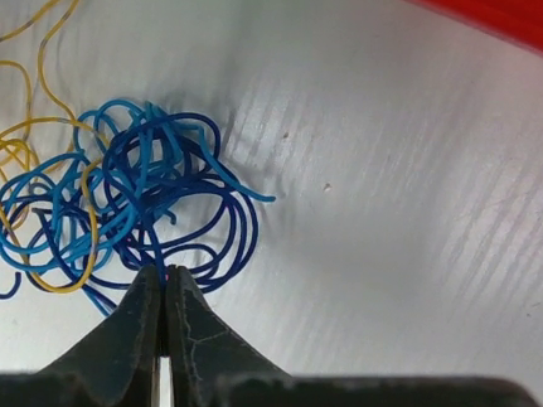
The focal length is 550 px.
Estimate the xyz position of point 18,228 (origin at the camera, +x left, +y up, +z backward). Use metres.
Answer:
(0.103, -0.010, -0.209)

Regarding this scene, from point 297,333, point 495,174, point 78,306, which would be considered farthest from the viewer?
point 78,306

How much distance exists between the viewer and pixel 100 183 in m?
0.18

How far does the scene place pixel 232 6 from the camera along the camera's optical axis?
177mm

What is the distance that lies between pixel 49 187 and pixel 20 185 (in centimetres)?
1.1

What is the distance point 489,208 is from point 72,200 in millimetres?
132

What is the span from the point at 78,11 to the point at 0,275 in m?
0.12

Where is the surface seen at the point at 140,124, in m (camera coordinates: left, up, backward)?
(0.047, 0.028, -0.189)

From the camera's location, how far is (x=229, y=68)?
0.593 ft

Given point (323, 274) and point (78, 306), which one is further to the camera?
point (78, 306)

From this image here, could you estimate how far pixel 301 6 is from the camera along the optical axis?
17.2 centimetres

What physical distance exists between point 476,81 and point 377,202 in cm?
4.3

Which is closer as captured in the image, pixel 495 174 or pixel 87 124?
pixel 495 174

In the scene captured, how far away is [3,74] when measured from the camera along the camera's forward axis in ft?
0.67

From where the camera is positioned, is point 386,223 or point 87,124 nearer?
point 386,223

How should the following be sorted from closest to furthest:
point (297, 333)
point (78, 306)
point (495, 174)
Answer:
point (495, 174) < point (297, 333) < point (78, 306)

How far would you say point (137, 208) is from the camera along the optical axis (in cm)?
17.0

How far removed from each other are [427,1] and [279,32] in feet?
0.17

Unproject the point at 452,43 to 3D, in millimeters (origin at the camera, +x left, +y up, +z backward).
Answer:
(-49, 44, -163)

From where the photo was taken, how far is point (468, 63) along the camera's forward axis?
0.16 metres

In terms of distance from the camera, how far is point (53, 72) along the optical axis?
198 millimetres

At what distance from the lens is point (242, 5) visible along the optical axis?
0.18 meters

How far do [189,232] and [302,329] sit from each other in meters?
0.05
